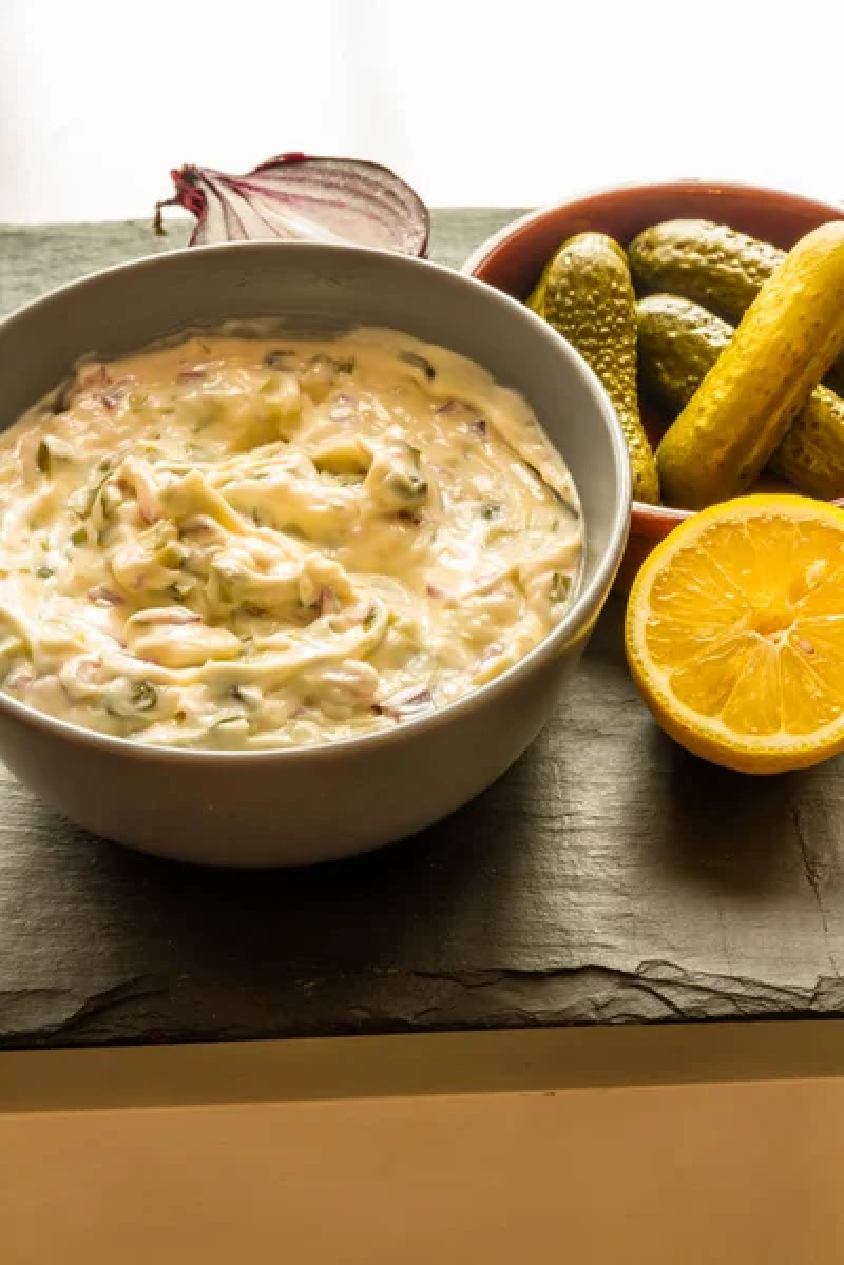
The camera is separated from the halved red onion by 0.643 metres.
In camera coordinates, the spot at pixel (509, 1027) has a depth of 0.501 metres.
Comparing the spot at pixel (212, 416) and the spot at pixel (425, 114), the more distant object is the spot at pixel (425, 114).
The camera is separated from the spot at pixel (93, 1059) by 0.508 metres.
